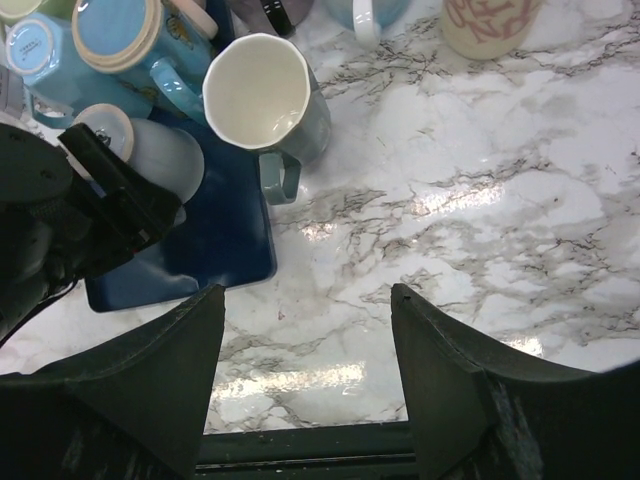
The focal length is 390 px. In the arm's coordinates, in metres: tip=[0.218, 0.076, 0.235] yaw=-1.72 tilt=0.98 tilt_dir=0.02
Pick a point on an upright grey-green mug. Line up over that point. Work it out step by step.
Upright grey-green mug: pixel (262, 95)
Where the gripper would land: (374, 282)
Gap right in the image ≈ -0.073 m
Gap up in the image ≈ 0.148 m
Image right, in the arm's axes = (cos(yaw), sin(yaw)) = (cos(-1.72), sin(-1.72)) = (-0.149, -0.989)
Image up, in the arm's axes = (-sin(yaw), cos(yaw)) = (0.989, -0.149)
Move = gap right · image right + gap up · image up = -0.073 · (-0.149, -0.989) + 0.148 · (0.989, -0.149) = (0.157, 0.050) m
Goal = tip + move = (0.218, 0.076) + (0.157, 0.050) = (0.375, 0.126) m
Distance to move = √(0.157² + 0.050²) = 0.165 m
Already lined up (within 0.02 m)? 0.165 ≥ 0.02, so no
